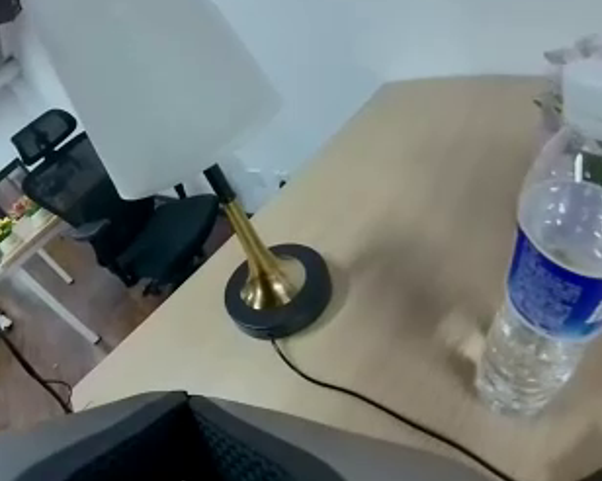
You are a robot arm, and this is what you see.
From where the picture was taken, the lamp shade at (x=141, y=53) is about 6 in away.
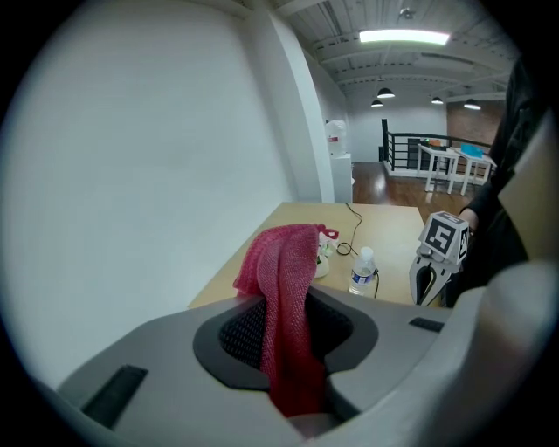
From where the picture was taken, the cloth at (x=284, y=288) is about 3 in away.
